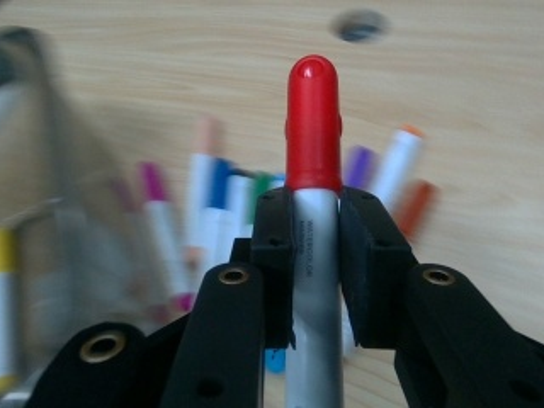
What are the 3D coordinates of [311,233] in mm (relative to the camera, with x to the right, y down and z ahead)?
(11, 8, 97)

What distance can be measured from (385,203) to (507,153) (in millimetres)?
96

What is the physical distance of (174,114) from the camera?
352 mm

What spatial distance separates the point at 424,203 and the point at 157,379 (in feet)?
0.71

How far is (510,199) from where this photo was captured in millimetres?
240

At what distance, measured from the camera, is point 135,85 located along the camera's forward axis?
0.39 metres

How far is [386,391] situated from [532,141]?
0.20 m

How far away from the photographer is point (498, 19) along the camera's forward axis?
12.52 inches

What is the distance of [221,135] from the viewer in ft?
1.07

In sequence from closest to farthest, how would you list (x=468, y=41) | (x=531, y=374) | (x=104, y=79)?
(x=531, y=374) < (x=468, y=41) < (x=104, y=79)

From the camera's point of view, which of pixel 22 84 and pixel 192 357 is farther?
pixel 22 84

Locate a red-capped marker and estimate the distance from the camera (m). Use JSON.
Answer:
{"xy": [311, 128], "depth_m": 0.113}

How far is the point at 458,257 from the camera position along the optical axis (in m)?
0.23

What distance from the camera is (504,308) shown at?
0.21 meters

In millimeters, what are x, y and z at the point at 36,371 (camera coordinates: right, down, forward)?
(-163, 116, 257)

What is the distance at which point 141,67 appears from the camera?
0.40 metres

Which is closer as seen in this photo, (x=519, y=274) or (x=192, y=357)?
(x=192, y=357)

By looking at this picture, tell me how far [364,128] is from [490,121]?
9.2cm
